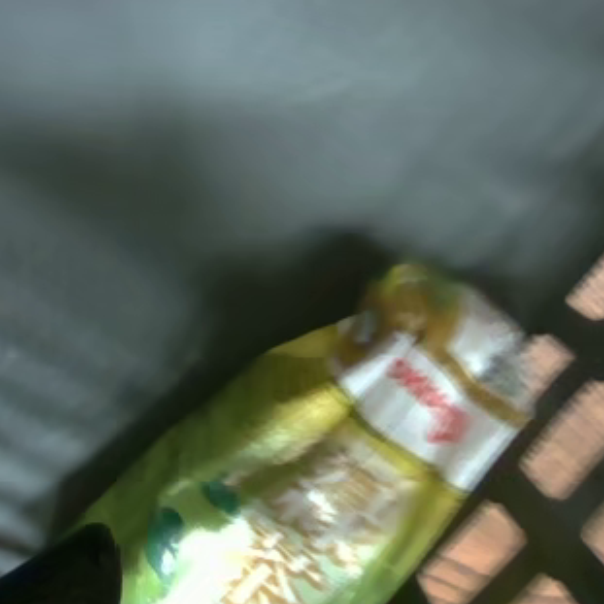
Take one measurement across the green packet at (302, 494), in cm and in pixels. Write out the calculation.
Actual span ≈ 5.8 cm
Edge pixels: (220, 392), (387, 599)
Span in pixels = √((387 − 220)² + (599 − 392)²) = 266 px
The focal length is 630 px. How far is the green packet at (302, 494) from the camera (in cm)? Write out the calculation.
Depth = focal length × actual span ÷ span in pixels = 630 × 5.8 ÷ 266 = 13.7 cm
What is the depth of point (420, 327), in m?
0.127
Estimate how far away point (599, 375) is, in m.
0.137
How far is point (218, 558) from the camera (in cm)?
12.7
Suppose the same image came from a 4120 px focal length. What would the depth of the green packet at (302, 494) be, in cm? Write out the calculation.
Depth = focal length × actual span ÷ span in pixels = 4120 × 5.8 ÷ 266 = 89.8 cm
